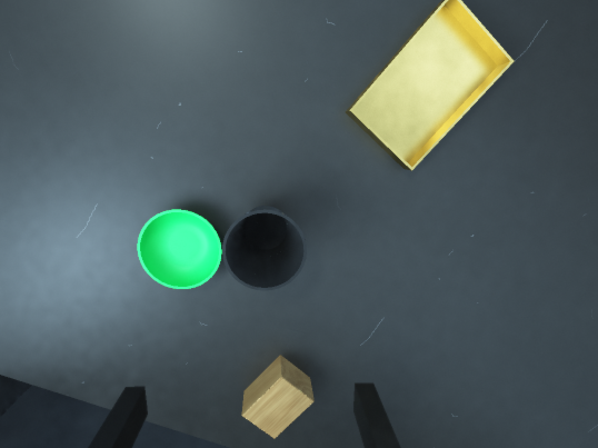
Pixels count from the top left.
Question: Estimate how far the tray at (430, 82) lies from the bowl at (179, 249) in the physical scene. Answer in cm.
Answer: Roughly 34.3 cm.

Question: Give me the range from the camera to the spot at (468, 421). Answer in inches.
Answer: Somewhere near 20.2 in.

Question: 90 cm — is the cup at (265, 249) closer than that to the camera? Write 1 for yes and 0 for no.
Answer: 1

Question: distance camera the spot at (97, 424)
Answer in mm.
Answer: About 639 mm from the camera.

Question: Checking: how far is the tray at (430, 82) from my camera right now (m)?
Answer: It's roughly 0.401 m from the lens.

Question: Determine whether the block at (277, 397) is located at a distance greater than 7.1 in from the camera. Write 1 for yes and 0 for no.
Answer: 1

